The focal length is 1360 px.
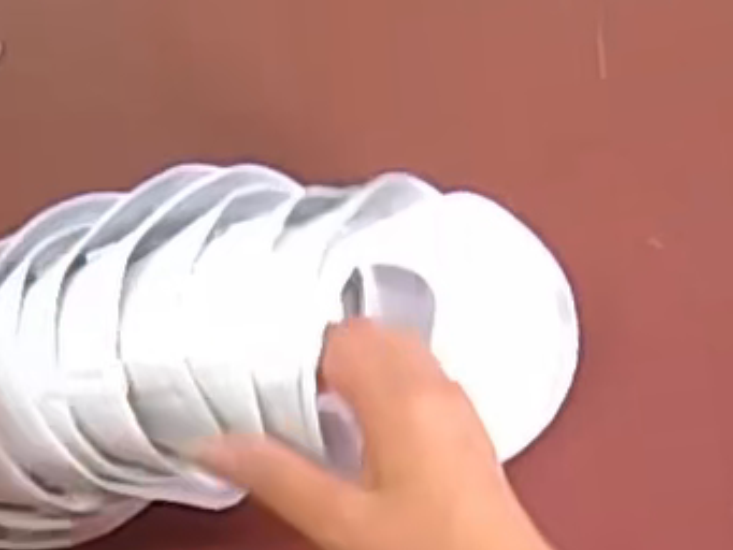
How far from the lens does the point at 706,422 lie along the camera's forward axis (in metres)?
0.66

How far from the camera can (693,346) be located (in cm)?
65.9

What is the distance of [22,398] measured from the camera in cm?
51.4

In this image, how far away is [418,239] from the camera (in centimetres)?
58.6

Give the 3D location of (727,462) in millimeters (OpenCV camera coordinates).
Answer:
(177, 92, 664)

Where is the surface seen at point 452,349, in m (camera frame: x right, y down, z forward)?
(0.037, 0.032, 0.591)

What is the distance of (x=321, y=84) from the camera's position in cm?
63.1

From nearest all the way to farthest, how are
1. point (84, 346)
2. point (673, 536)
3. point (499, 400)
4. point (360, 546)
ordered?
point (360, 546) → point (84, 346) → point (499, 400) → point (673, 536)

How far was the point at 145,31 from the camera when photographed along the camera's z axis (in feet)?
2.00

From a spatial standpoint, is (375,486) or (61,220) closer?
(375,486)

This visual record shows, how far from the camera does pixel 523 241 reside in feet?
1.91

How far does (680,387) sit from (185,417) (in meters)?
0.26

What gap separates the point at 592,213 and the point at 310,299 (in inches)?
7.32

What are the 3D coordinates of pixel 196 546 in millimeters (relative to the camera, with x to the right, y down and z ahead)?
(-77, 123, 623)

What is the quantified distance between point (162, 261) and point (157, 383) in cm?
4.7

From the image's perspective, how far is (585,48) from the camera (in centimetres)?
64.7

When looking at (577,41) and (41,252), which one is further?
(577,41)

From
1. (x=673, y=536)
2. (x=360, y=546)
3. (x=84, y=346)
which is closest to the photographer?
(x=360, y=546)

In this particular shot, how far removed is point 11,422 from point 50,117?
155 millimetres

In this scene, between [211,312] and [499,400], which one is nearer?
[211,312]

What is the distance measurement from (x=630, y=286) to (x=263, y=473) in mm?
237

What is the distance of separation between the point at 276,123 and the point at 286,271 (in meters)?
0.12

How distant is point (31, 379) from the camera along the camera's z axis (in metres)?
0.52
